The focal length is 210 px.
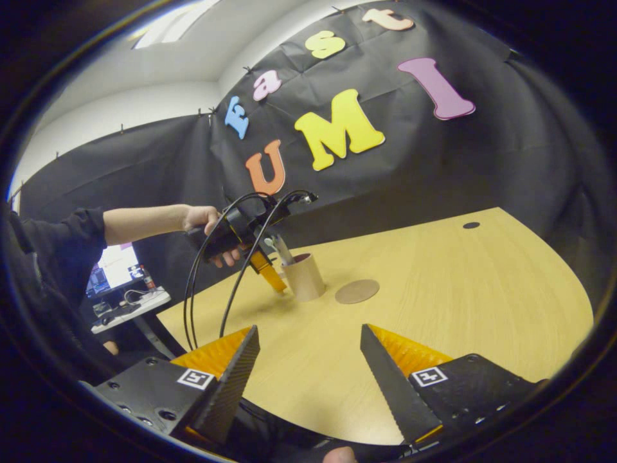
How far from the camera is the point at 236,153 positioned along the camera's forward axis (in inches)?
48.36

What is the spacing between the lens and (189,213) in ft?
1.248

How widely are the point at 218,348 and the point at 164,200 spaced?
57.93 inches

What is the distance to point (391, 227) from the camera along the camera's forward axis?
74.1cm

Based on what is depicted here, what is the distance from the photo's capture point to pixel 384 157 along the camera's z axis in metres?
0.650

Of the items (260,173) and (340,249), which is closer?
(340,249)

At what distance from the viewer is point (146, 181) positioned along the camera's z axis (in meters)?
1.085

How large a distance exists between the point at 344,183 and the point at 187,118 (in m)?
1.476

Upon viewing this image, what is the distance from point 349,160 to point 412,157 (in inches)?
9.61

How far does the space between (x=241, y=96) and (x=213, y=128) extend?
16.85 inches

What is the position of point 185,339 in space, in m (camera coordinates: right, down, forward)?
(-0.314, 0.305, 0.384)

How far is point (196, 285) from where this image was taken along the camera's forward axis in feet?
4.080

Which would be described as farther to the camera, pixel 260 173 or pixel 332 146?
pixel 260 173

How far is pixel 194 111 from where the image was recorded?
1258mm

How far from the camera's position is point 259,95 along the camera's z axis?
3.111ft

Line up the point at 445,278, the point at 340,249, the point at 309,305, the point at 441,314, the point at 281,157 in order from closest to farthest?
the point at 441,314
the point at 445,278
the point at 309,305
the point at 340,249
the point at 281,157

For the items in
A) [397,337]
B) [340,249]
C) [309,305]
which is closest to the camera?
[397,337]

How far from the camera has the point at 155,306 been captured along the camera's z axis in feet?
2.760

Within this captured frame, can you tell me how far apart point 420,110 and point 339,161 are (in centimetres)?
39.6

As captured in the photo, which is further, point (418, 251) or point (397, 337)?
point (418, 251)

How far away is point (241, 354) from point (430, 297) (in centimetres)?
29.4

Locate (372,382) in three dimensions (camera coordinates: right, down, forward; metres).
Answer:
(0.068, 0.183, 0.157)

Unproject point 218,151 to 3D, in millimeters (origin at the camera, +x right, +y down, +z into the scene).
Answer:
(-674, -681, 1332)
